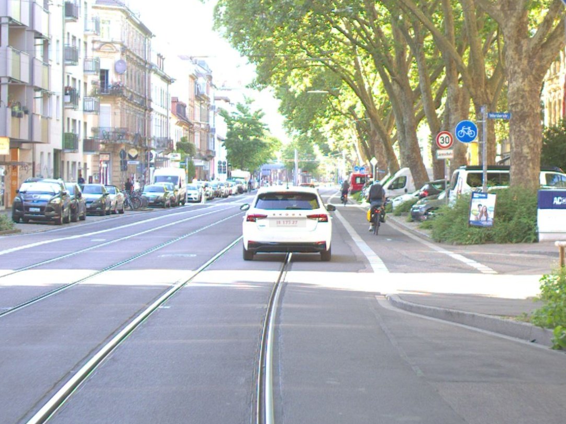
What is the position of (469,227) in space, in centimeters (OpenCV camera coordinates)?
(489, 40, 4706)

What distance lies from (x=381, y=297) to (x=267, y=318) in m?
4.74

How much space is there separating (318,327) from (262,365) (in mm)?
3936

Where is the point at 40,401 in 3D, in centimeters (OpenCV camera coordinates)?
(-167, 129, 1236)

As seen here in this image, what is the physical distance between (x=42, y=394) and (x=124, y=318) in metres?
7.15

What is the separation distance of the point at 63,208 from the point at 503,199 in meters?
23.5

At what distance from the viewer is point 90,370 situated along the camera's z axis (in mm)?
14496

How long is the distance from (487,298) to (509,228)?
2279 centimetres

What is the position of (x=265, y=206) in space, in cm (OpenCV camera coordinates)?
(-33, -11, 3374)

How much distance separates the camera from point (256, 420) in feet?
37.9

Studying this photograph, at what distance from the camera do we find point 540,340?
59.9 ft

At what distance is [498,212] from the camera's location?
46.8 metres

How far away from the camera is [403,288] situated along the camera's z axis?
1044 inches

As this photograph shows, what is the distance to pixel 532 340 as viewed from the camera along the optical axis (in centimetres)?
1840

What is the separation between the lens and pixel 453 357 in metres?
16.1

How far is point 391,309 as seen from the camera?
72.6ft

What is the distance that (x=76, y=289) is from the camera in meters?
24.9
